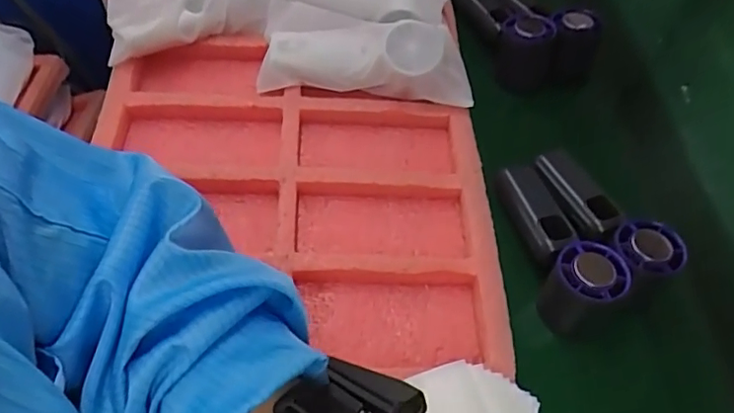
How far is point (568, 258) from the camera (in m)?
0.443
